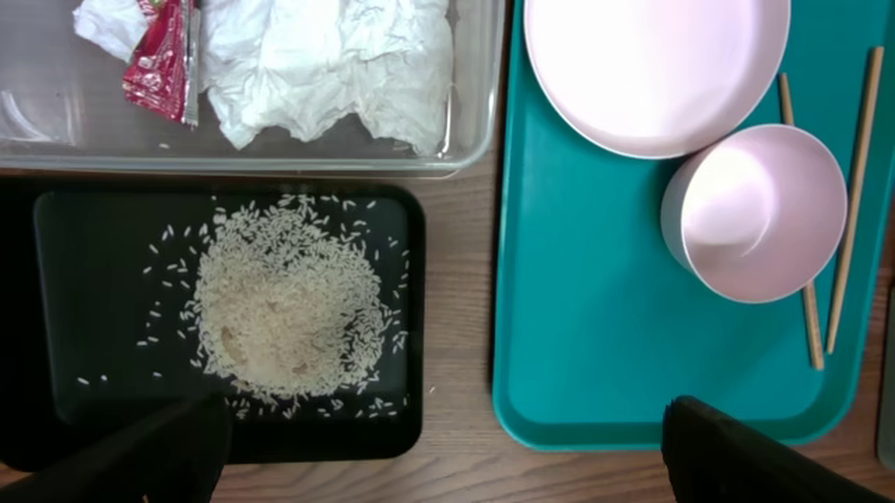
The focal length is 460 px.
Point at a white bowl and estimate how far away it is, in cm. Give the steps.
Position in the image: (757, 197)
Endpoints: (701, 152), (818, 270)
Apparent size = √((818 - 701)² + (270 - 152)²) = 166 px
True size ≈ 11.7 cm
Depth = focal length · true size / apparent size = 460 · 11.7 / 166 = 32.4 cm
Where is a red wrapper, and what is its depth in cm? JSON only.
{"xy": [160, 76], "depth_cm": 25.0}
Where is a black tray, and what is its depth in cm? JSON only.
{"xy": [101, 218], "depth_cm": 30.4}
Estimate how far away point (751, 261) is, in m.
0.34
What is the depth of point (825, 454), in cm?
39.5
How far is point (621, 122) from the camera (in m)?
0.33
